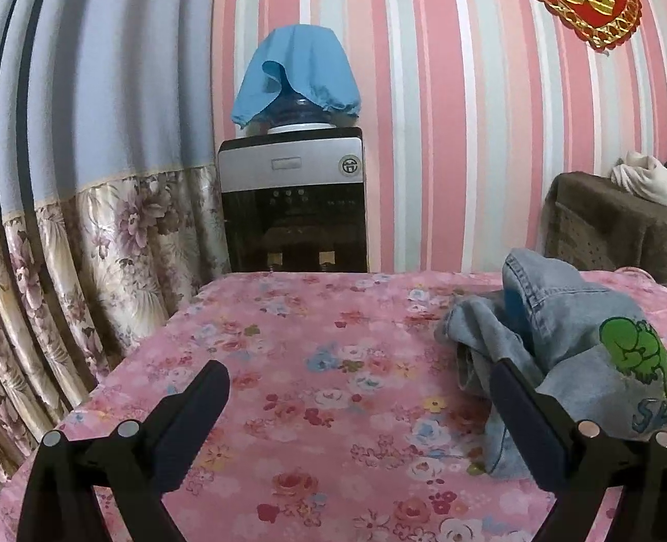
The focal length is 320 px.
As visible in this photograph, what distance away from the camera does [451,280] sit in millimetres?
568

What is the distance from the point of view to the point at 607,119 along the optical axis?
2.459 feet

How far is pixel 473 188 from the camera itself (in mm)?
948

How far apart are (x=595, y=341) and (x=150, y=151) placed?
32.86 inches

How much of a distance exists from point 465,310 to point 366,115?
0.815m

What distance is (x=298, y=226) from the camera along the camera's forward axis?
750 mm

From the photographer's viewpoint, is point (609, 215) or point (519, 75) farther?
point (519, 75)

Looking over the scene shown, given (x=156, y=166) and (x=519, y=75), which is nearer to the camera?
(x=156, y=166)

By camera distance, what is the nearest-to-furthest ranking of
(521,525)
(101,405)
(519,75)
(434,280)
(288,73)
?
(521,525), (101,405), (434,280), (288,73), (519,75)

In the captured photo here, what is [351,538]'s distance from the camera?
0.525ft

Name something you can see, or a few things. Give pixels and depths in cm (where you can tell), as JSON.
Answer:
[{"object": "blue cloth", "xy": [298, 79], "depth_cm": 68.3}, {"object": "water dispenser", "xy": [291, 197]}]

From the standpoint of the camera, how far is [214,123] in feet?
3.202

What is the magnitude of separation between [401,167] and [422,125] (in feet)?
0.519

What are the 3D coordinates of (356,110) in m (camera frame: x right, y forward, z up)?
(0.052, 0.733, 0.408)

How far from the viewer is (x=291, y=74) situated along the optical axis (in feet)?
2.197

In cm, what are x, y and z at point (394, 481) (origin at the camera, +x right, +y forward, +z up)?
(4.5, 20.4, -16.3)

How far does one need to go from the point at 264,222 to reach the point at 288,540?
672 mm

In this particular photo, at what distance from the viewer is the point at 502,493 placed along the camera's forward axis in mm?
171
